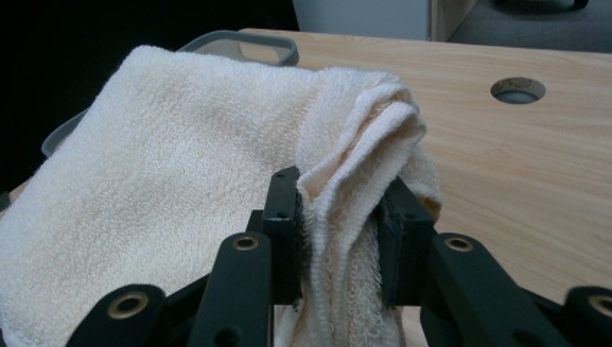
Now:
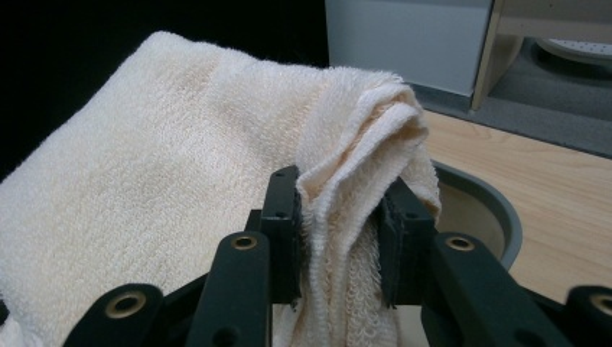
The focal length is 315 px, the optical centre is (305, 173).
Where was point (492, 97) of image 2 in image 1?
[450, 42]
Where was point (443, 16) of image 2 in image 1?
out of view
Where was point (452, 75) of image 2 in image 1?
[409, 26]
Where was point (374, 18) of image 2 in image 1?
out of view
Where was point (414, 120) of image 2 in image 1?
on the gripper
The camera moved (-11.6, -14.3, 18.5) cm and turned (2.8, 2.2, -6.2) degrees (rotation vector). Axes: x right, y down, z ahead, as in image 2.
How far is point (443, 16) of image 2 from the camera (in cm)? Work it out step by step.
Match in image 1: out of view, so can't triangulate
Depth by eye ≈ 114.1 cm
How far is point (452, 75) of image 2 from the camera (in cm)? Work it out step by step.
Match in image 1: (409, 26)
Lens distortion: small
Corrected for the turn = (409, 26) rotated by (-2.8, -2.2, 6.2) degrees = (408, 57)
Disparity in x = 408 - 452 = -44 px
Pixels from centre = 408 - 305 = 103 px
Depth = (focal length * move right - pixels from centre * move ahead) / disparity = (315 * (-11.6) - 103 * 18.5) / (-44) = (-3654 - 1905.5) / (-44) = -5559.5 / (-44) = 126.4 cm
